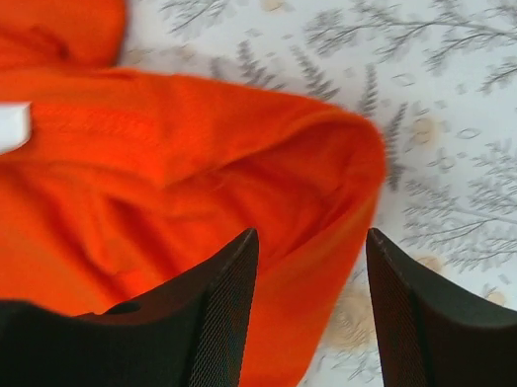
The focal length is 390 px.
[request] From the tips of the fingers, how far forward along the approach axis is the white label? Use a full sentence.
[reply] The approach depth from the fingertips to the white label is about 6.6 centimeters.
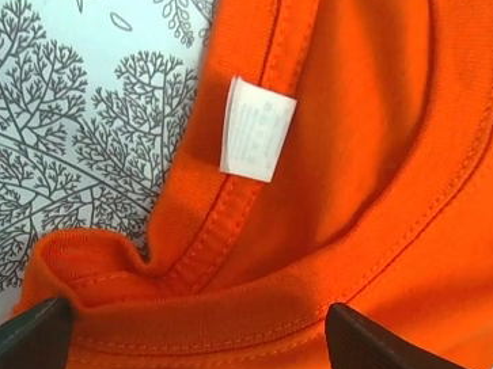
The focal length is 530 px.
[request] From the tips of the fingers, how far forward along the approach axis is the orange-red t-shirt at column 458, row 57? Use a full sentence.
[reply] The approach depth from the fingertips to the orange-red t-shirt is about 4.9 centimeters.
